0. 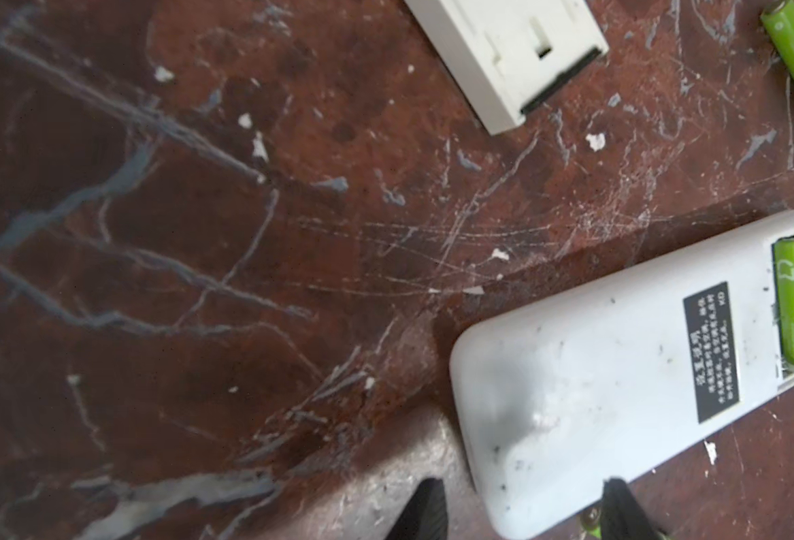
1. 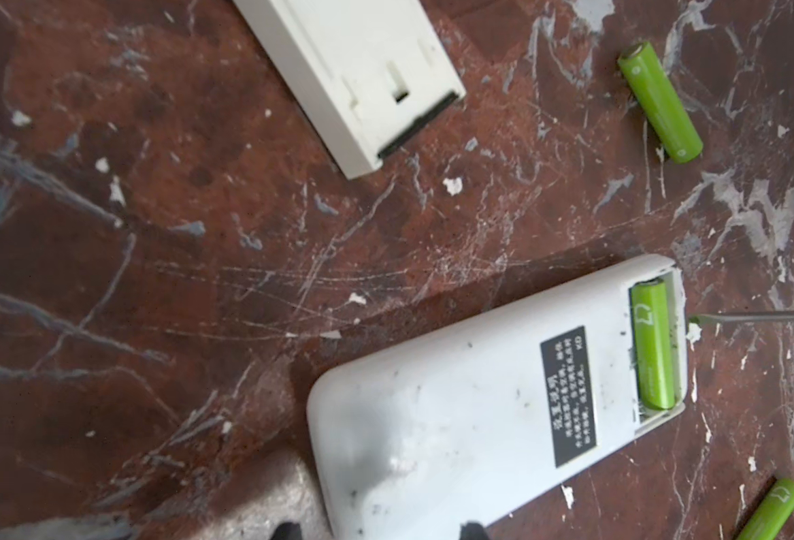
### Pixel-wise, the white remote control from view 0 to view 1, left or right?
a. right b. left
b

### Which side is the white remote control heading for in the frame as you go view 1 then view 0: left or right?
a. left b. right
b

